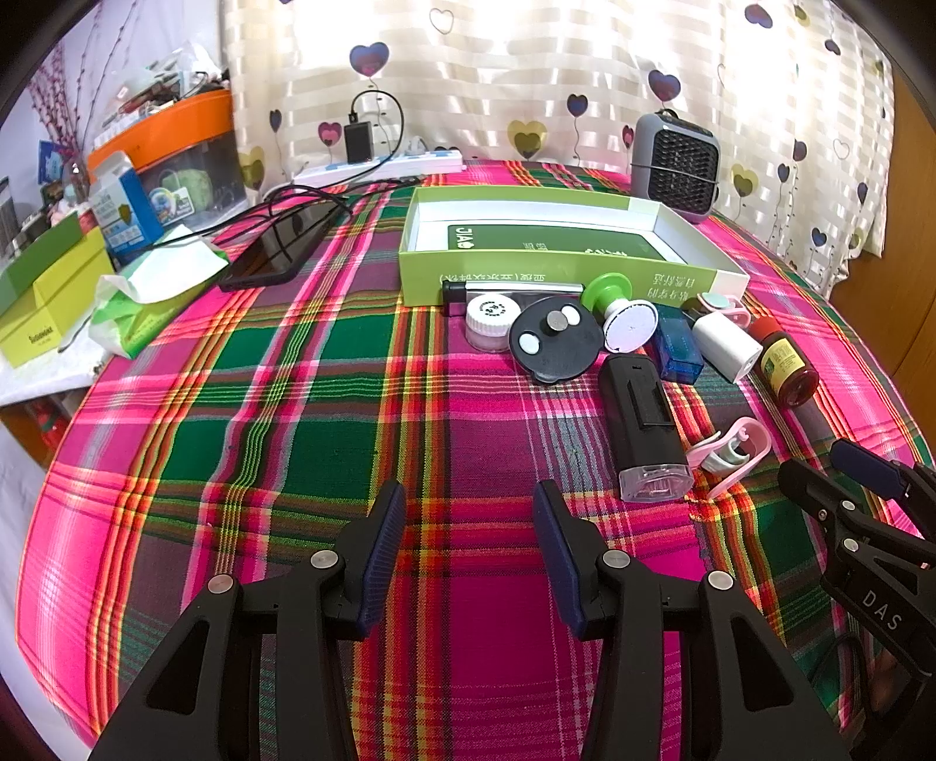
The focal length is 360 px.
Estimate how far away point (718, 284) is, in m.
0.191
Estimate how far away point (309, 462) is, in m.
0.135
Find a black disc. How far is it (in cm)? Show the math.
Pixel: (556, 340)
Edge pixels: (526, 307), (584, 371)
Size in pixels = √((584 - 526)² + (371 - 307)²) = 86 px
Real size ≈ 4.0 cm
Distance = focal length × real size / size in pixels = 360 × 4.0 / 86 = 16.7 cm
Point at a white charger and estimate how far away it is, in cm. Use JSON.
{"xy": [726, 346], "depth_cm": 16.1}
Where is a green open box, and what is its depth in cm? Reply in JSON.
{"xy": [527, 273], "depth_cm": 18.8}
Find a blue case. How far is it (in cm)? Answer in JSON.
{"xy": [676, 346], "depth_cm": 16.3}
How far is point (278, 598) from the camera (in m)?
0.064
